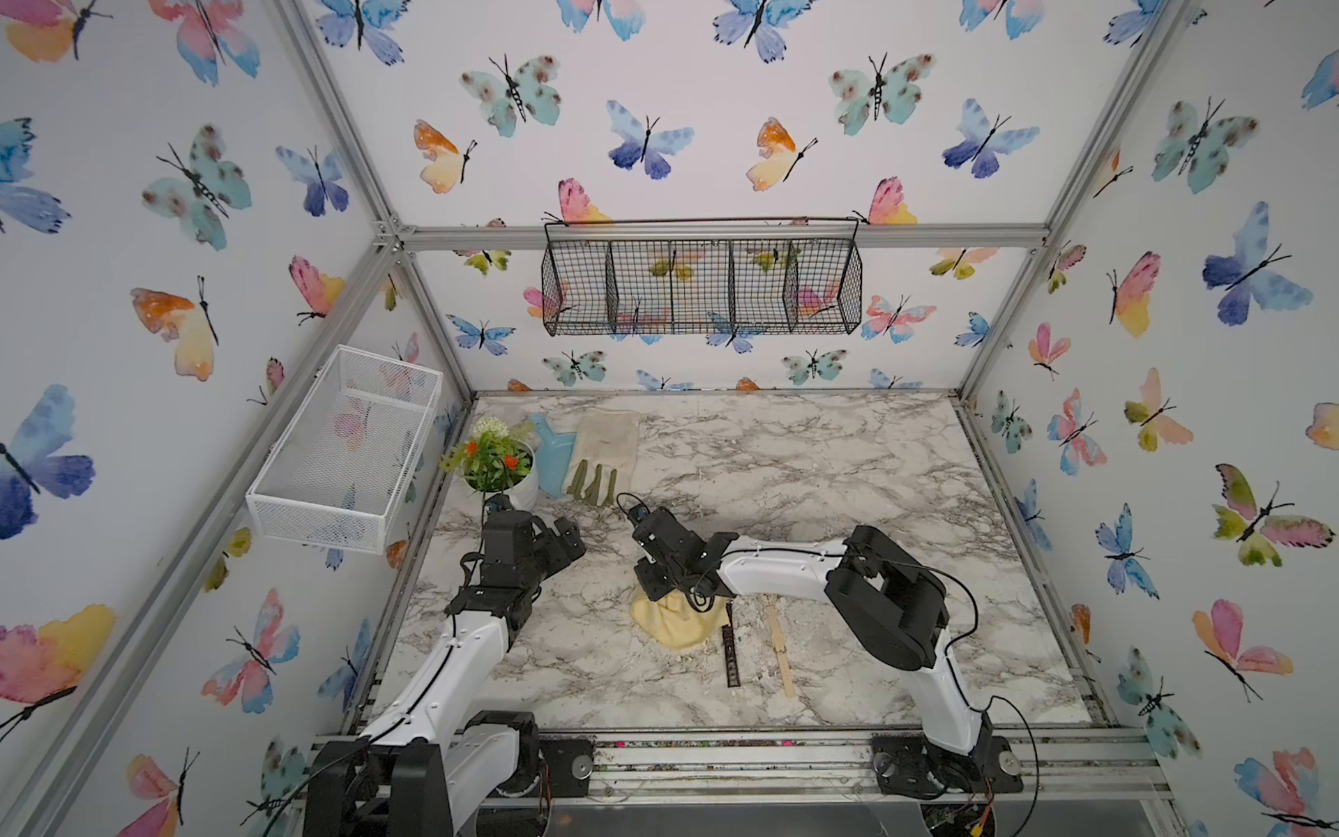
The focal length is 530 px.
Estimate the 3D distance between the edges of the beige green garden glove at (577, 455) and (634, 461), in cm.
11.9
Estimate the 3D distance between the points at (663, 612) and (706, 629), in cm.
7.7
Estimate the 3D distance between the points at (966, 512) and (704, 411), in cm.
57.8
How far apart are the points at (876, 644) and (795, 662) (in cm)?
35.3
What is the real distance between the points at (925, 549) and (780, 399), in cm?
45.4
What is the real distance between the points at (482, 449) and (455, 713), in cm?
49.7
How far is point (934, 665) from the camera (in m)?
0.54
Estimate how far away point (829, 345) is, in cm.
117.8
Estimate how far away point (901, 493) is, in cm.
106.4
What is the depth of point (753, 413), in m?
1.20
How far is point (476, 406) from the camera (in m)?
1.22
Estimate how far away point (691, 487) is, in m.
1.06
